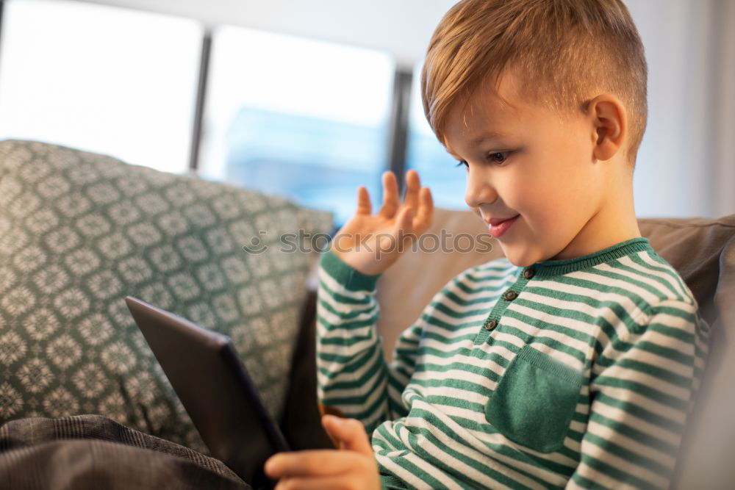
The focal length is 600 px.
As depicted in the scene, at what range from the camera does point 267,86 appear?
3525 millimetres

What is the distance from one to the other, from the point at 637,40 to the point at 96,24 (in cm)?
331

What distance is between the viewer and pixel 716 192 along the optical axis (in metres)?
2.31

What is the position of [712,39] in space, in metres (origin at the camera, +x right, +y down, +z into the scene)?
(1.35, -0.81, 2.35)

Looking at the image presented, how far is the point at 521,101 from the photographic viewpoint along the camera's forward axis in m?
0.62

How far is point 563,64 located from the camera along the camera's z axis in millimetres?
626

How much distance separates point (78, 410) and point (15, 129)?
2909 millimetres

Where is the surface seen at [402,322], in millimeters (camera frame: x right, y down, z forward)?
(58, 129, 1003)

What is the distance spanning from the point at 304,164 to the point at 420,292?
2958 millimetres

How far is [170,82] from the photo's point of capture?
338 centimetres

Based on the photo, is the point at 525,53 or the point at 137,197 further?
the point at 137,197

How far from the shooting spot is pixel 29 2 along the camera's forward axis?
3.21 m

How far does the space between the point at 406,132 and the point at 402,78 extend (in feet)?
1.05

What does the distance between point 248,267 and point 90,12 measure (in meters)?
2.92

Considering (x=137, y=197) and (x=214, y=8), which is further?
(x=214, y=8)

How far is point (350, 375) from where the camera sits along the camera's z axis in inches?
33.3

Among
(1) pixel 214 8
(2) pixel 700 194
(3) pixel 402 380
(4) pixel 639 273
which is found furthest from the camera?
(1) pixel 214 8

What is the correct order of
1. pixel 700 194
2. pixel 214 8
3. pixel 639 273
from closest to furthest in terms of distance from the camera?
pixel 639 273 < pixel 700 194 < pixel 214 8

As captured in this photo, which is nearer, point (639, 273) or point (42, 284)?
point (639, 273)

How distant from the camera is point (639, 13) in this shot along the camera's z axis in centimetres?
246

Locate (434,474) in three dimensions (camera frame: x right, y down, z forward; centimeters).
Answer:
(7, 24, 64)

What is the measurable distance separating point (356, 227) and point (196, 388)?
375mm

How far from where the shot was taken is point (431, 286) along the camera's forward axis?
1.00m
